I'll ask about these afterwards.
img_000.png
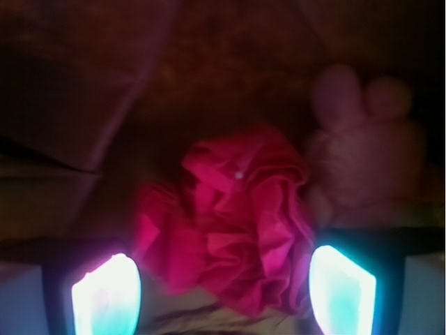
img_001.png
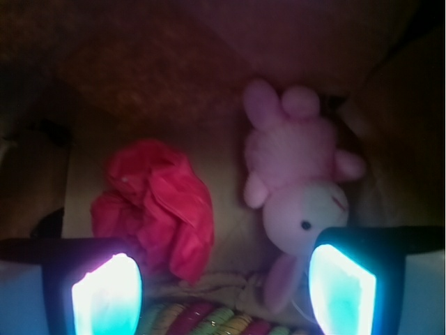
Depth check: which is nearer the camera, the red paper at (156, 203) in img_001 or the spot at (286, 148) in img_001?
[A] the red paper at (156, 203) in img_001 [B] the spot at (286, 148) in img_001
[A] the red paper at (156, 203) in img_001
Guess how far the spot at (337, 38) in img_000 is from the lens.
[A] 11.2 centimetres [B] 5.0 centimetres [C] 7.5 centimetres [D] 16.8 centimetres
[A] 11.2 centimetres
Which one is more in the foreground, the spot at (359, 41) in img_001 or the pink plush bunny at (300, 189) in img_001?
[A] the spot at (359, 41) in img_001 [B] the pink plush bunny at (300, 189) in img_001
[A] the spot at (359, 41) in img_001
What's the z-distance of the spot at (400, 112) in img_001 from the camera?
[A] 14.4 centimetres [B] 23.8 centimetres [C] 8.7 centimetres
[C] 8.7 centimetres
